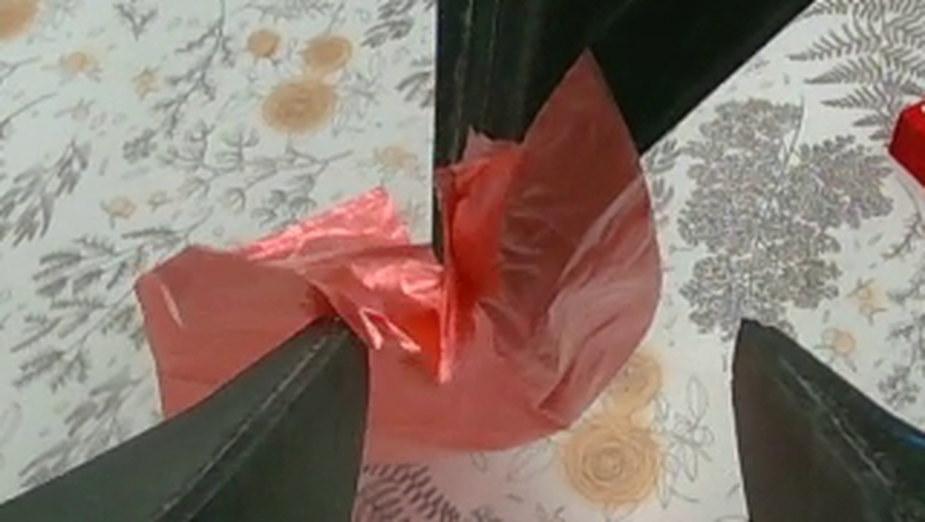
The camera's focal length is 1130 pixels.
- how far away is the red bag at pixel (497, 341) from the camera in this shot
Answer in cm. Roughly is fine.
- Estimated at 16 cm.
